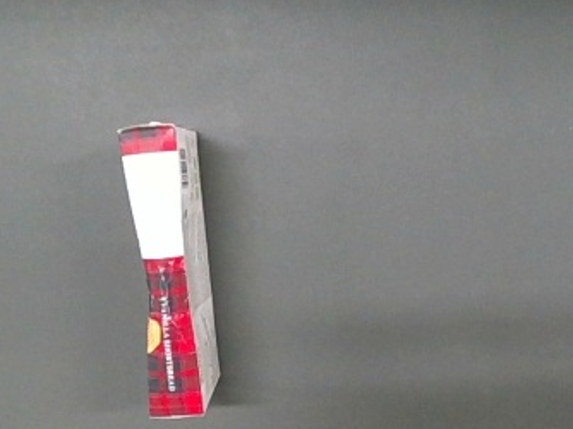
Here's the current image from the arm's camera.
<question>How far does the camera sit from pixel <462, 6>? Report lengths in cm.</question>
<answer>The depth is 51.1 cm.</answer>
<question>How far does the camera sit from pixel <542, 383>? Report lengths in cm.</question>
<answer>The depth is 54.1 cm.</answer>
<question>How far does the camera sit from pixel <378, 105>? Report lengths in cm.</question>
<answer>The depth is 52.1 cm.</answer>
